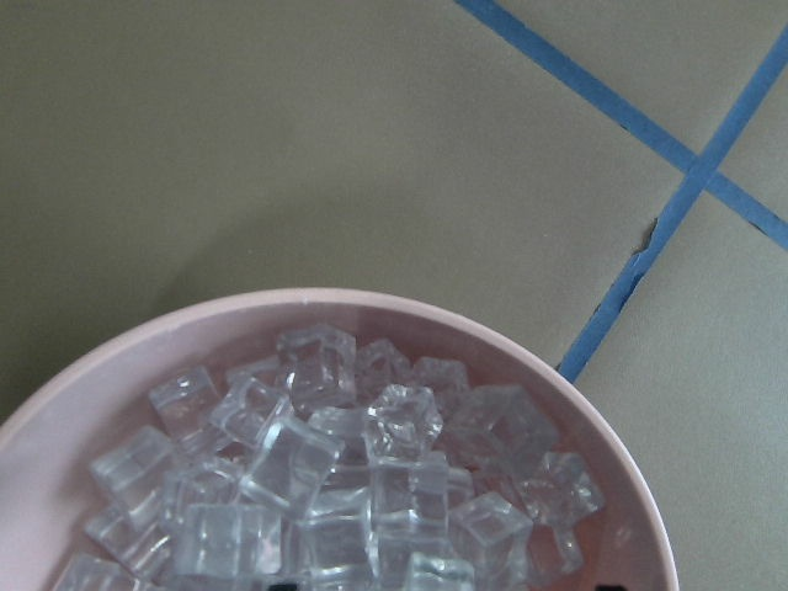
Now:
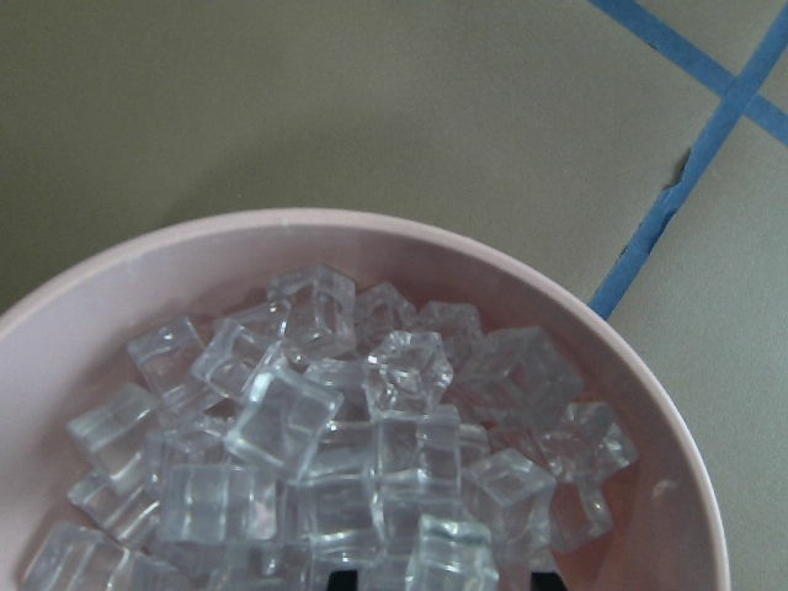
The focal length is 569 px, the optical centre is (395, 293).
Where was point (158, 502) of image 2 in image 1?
[168, 537]
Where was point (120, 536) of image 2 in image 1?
[133, 567]
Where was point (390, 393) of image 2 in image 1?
[386, 441]
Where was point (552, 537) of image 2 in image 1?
[528, 573]
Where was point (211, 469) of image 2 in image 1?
[224, 509]
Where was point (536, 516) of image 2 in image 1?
[514, 554]
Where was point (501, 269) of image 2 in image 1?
[488, 342]
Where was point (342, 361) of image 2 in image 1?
[343, 409]
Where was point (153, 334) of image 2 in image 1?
[172, 382]
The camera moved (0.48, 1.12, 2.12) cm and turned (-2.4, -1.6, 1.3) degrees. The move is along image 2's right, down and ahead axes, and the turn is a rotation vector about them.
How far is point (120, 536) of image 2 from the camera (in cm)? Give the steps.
Match in image 1: (133, 567)
Lens distortion: small
Corrected for the turn = (133, 567) rotated by (2.4, 1.6, -1.3) degrees = (163, 541)
Shift in x = 163 - 120 = 43 px
Pixels from centre = 163 - 395 = -232 px
Depth = (focal length * move right - pixels from centre * move ahead) / shift = (569 * 0.48 - (-232) * 2.12) / 43 = (273.12 - (-491.84)) / 43 = 764.96 / 43 = 17.8 cm
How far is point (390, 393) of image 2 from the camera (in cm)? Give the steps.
Match in image 1: (386, 441)
Lens distortion: small
Corrected for the turn = (386, 441) rotated by (2.4, 1.6, -1.3) degrees = (405, 416)
Shift in y = 416 - 393 = 23 px
Pixels from centre = 416 - 293 = 123 px
Depth = (focal length * move down - pixels from centre * move ahead) / shift = (569 * 1.12 - 123 * 2.12) / 23 = (637.28 - 260.76) / 23 = 376.52 / 23 = 16.4 cm
